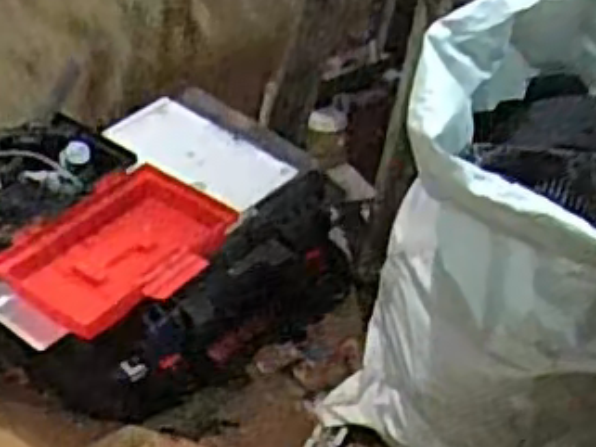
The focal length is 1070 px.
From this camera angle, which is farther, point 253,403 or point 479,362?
point 253,403

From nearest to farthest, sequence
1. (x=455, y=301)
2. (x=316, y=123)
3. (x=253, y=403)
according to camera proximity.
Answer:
(x=455, y=301)
(x=253, y=403)
(x=316, y=123)

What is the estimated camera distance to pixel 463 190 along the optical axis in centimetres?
78.5

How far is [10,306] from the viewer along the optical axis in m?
0.983

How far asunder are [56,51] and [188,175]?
25.3cm

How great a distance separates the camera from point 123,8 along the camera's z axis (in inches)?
50.82

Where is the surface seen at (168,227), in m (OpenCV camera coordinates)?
(-0.122, 0.004, 1.014)

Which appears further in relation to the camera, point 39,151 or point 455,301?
point 39,151

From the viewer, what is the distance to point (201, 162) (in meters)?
1.129

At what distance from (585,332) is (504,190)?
0.475ft

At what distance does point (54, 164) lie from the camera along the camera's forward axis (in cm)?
107.8

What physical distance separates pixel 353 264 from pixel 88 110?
363 mm

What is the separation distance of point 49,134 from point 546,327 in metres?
0.547

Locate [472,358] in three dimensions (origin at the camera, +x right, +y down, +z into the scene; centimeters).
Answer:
(14.7, 11.4, 89.1)

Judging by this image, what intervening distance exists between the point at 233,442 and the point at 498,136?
38.8cm

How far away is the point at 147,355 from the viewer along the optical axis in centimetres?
101.7

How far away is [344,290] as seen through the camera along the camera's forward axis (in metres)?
1.170

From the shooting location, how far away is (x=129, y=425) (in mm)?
1029

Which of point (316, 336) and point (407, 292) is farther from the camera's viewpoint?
point (316, 336)

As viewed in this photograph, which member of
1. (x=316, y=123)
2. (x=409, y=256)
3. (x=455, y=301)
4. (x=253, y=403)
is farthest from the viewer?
(x=316, y=123)

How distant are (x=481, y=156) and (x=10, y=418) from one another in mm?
533

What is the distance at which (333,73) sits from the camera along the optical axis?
1.553m

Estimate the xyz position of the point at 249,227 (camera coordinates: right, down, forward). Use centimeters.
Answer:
(-4.7, 0.4, 105.7)
